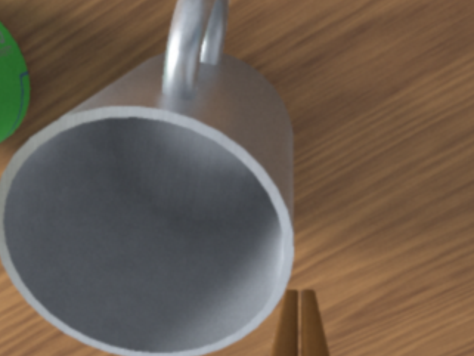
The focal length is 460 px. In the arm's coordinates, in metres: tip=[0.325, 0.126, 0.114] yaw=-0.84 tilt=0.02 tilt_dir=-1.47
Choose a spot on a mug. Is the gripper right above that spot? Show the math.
Mug: pixel (158, 198)
Going straight down, the gripper lands at: (296, 134)
Offset right in the image ≈ -0.069 m
Offset up in the image ≈ -0.032 m
Image right, in the arm's axes = (cos(yaw), sin(yaw)) = (cos(-0.84), sin(-0.84)) = (0.667, -0.745)
Image up, in the arm's axes = (-sin(yaw), cos(yaw)) = (0.745, 0.667)
Move = offset right · image right + offset up · image up = -0.069 · (0.667, -0.745) + (-0.032) · (0.745, 0.667) = (-0.070, 0.030) m
Goal = tip + move = (0.325, 0.126) + (-0.070, 0.030) = (0.255, 0.156) m
Distance to move = √((-0.070)² + 0.030²) = 0.076 m
Lined up (within 0.02 m)? 0.076 ≥ 0.02, so no
